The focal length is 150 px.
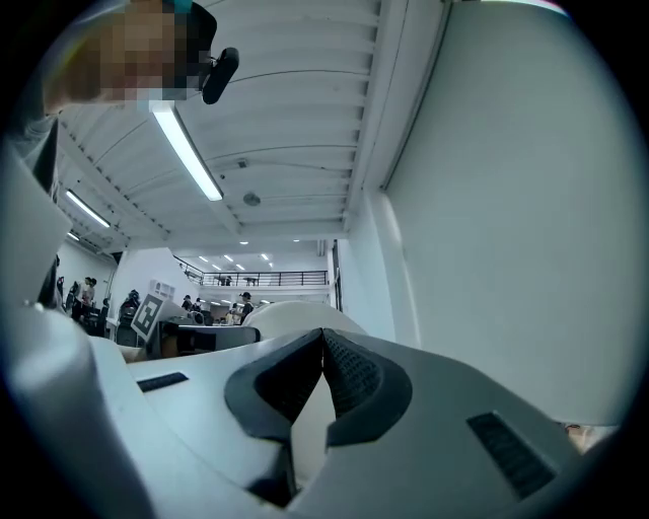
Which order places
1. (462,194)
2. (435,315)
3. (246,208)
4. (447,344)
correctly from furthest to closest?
(246,208), (435,315), (447,344), (462,194)

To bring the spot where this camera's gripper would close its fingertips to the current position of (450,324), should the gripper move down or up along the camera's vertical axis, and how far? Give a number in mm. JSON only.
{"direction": "down", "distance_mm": 344}

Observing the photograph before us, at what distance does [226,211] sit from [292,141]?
1.458 metres

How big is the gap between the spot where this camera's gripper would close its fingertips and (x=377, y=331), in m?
1.463

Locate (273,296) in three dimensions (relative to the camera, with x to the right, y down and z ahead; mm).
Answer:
(-1504, 1156, 4092)

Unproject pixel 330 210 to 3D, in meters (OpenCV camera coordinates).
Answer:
(0.050, -0.699, 2.314)

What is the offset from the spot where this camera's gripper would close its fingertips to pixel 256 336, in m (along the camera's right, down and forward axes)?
(-0.080, 0.046, 0.059)

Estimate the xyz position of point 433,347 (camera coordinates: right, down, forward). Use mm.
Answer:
(705, 608, 802)

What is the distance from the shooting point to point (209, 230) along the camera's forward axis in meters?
2.393

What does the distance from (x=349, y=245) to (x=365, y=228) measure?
0.901 metres

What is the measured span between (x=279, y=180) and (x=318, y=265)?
2.868 m

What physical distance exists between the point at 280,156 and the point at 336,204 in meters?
1.030

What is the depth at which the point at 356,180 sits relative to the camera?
158.9 centimetres

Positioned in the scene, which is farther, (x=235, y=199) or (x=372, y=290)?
(x=235, y=199)

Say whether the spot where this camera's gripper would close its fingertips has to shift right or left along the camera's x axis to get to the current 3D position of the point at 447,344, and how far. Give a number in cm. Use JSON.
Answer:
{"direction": "right", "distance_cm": 71.4}

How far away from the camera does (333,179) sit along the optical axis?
1776mm

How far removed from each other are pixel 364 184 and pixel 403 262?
95.2cm

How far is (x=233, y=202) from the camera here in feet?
6.416

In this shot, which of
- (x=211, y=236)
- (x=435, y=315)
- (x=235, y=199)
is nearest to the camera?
(x=435, y=315)

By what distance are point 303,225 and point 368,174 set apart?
1375 millimetres

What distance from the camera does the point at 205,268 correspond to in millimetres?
3885

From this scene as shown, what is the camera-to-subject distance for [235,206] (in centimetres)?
204.0

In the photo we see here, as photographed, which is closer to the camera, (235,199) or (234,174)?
(234,174)

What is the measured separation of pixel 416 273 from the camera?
1.065m

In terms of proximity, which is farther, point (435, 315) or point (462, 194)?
point (435, 315)

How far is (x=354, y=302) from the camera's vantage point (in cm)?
227.3

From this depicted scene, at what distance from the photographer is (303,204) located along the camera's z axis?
7.055ft
